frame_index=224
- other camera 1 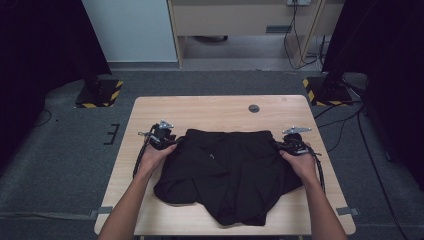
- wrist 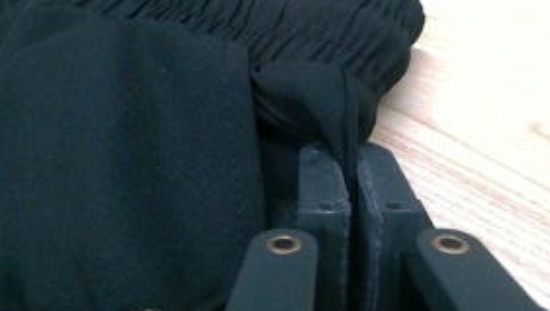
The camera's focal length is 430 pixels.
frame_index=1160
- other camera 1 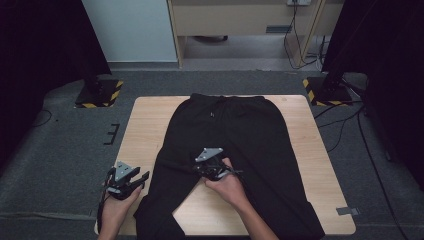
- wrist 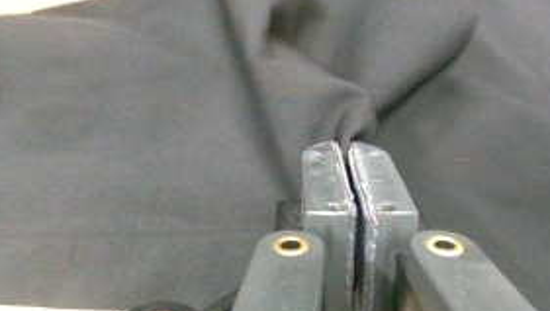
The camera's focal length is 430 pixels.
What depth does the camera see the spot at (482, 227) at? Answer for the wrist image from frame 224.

Close to 4.3 inches.

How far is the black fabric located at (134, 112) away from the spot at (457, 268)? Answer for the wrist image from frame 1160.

It's about 6.2 inches.

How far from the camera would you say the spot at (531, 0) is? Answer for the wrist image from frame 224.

I'd say 5.6 inches.

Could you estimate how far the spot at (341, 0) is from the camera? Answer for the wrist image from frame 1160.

The camera is 7.8 inches from the spot at (341, 0).

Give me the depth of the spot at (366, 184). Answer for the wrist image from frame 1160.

Depth: 3.4 inches.

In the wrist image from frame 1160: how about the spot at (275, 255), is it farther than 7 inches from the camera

No.

